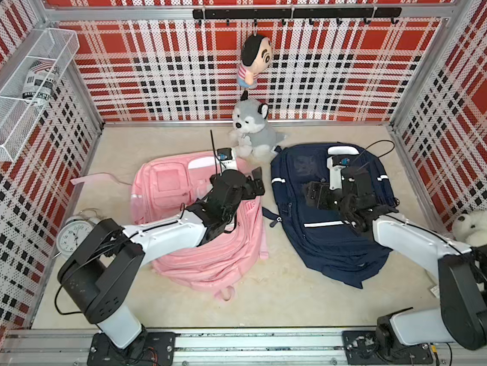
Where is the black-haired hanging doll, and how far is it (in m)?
(257, 49), 0.920 m
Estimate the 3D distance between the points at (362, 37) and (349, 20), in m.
0.08
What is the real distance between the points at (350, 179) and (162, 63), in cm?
73.3
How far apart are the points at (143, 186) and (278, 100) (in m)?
0.61
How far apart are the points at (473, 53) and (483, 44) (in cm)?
3.9
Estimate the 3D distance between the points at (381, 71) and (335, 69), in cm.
16.2
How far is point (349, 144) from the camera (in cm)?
110.4
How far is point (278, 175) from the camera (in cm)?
104.2
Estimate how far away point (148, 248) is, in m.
0.49
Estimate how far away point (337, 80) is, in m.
1.16
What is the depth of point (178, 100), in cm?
122.0
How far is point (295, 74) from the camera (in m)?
1.14
